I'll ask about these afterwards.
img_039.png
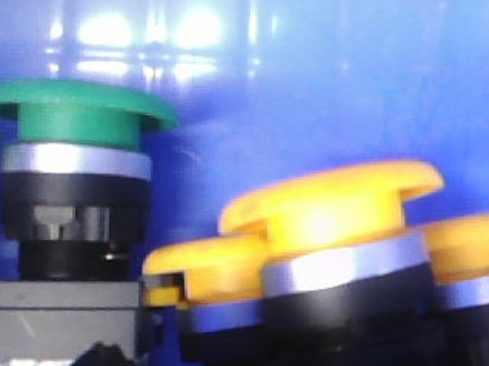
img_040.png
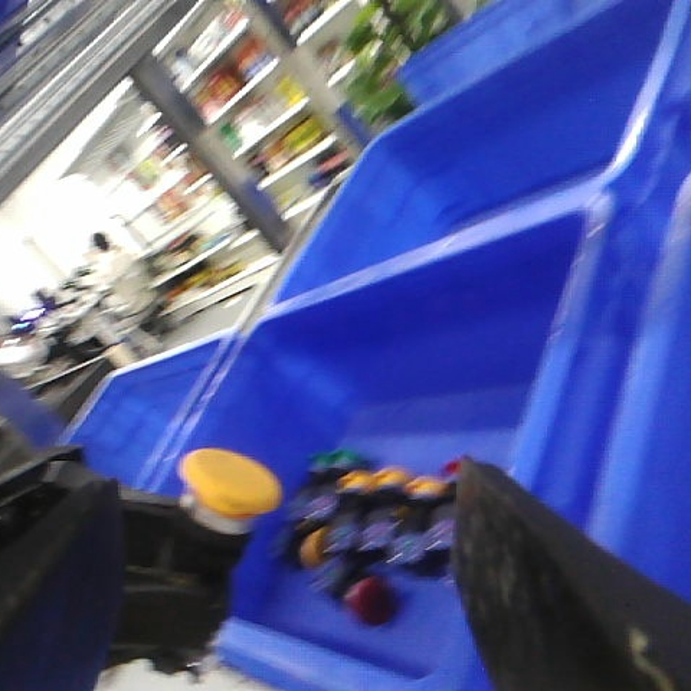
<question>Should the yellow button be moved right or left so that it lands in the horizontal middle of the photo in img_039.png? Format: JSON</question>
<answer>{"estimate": "left"}</answer>
